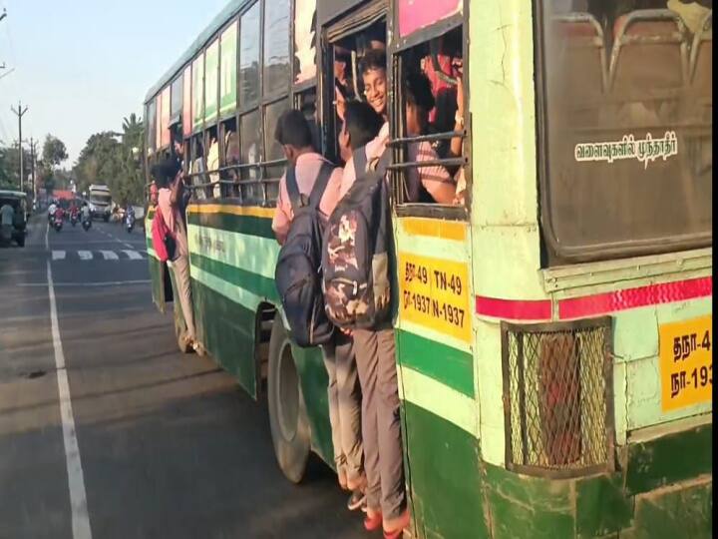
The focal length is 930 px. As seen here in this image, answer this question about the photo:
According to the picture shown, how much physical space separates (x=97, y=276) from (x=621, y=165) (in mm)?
18983

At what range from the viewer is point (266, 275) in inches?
228

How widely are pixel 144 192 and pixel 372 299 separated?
10100 millimetres

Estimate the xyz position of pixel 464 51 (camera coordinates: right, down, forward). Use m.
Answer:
(0.35, -0.73, 3.11)

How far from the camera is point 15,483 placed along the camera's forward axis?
587 cm

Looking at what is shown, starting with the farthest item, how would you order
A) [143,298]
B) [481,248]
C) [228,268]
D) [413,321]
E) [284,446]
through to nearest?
[143,298], [228,268], [284,446], [413,321], [481,248]

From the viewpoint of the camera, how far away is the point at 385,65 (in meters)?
4.25

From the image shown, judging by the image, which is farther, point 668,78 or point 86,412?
point 86,412

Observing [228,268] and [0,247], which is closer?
[228,268]

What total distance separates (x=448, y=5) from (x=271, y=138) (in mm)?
2722

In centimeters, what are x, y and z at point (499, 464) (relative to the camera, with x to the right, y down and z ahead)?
(45, 63, 303)

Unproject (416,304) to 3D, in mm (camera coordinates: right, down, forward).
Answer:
(223, 138, 3631)

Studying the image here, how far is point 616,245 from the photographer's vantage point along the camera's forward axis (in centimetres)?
302

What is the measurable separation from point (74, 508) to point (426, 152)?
3.16 metres

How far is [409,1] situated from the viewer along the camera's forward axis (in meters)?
3.58

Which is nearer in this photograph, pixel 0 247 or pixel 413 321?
pixel 413 321

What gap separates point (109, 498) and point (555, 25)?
3.95 metres

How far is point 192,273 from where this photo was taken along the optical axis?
8969mm

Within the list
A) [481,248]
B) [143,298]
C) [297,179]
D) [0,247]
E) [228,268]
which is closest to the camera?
[481,248]

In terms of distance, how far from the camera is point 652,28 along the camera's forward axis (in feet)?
10.3

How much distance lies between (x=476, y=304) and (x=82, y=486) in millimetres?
3622

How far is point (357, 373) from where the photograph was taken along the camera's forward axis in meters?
4.50

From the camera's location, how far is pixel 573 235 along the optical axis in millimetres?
2961
